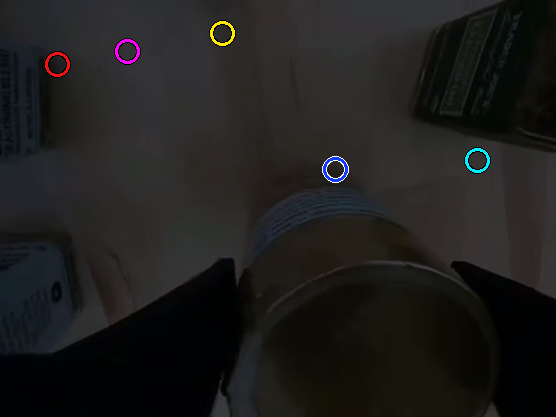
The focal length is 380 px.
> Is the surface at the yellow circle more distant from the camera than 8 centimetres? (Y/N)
Y
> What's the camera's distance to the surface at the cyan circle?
17.9 centimetres
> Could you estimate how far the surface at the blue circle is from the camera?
17.7 centimetres
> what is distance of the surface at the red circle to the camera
15.9 centimetres
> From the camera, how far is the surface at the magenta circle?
15.9 centimetres
